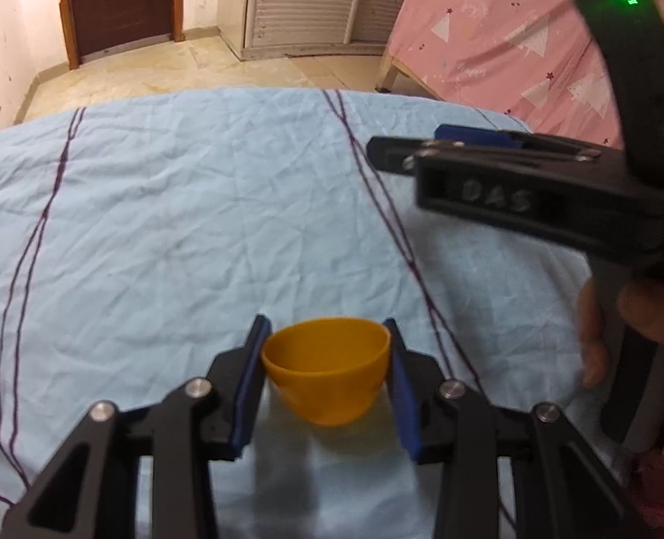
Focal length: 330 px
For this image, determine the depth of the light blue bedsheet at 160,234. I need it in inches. 5.7 in or so.
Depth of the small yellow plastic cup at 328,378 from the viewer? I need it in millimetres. I'd say 93 mm.
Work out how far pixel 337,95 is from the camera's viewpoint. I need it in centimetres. It's about 24.0 cm away.
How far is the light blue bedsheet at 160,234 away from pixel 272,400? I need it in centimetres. The distance is about 9.4 cm.
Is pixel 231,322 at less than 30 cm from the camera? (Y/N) Y
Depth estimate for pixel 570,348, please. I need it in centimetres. I'd estimate 15.6 cm.
